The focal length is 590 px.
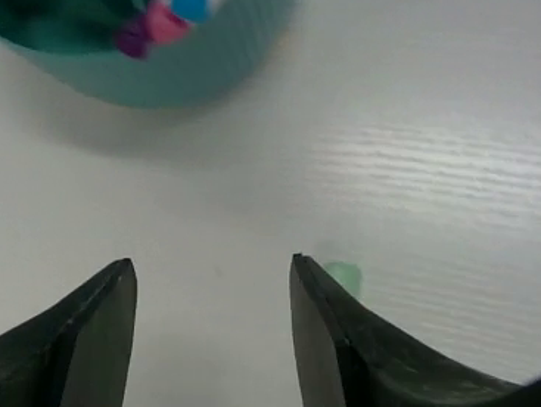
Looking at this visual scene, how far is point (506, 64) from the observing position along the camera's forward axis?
27.8 cm

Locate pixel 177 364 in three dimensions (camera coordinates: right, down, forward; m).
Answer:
(-0.045, 0.077, 0.277)

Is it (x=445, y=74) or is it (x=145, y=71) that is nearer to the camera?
(x=145, y=71)

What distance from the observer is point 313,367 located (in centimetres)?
11.4

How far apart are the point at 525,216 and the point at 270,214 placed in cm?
11.5

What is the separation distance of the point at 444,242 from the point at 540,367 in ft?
0.22

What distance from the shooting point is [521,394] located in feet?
0.13

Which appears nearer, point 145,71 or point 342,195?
point 145,71

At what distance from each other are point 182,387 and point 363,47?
0.606 ft

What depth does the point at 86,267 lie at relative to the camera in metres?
0.29

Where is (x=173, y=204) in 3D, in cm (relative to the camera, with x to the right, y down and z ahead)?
(-4.8, 0.0, 28.6)

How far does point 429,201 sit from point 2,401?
0.769ft

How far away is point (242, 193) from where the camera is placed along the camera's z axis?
28.3cm

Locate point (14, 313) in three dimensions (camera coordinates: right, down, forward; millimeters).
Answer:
(-130, 56, 288)

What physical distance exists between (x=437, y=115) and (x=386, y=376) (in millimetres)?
221

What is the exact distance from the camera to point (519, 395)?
0.04 meters

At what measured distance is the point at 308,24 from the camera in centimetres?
29.0

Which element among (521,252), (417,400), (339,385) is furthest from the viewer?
(521,252)

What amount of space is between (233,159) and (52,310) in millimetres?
185

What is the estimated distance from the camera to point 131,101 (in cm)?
25.6

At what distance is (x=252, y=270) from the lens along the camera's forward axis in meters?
0.28

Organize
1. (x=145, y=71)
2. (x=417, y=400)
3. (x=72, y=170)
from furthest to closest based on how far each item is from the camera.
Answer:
(x=72, y=170)
(x=145, y=71)
(x=417, y=400)

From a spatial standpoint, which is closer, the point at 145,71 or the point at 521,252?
the point at 145,71
